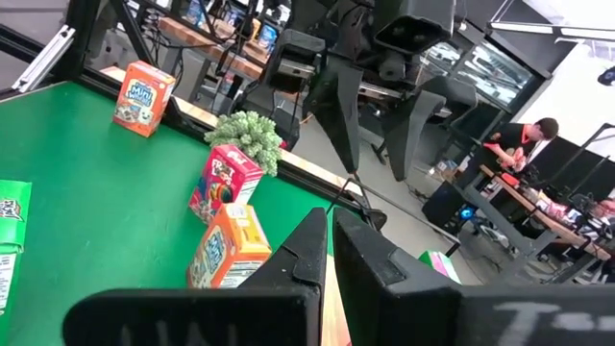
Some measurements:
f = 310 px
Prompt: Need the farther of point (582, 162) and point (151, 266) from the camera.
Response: point (582, 162)

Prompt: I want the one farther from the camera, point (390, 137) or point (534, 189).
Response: point (534, 189)

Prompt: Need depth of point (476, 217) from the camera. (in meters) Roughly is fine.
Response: 3.5 m

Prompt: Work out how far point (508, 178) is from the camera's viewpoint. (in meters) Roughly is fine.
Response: 3.4 m

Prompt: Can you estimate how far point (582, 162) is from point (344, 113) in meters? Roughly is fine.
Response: 4.4 m

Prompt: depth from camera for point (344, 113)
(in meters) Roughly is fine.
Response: 0.2 m

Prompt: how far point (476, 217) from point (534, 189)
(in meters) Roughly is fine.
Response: 0.7 m

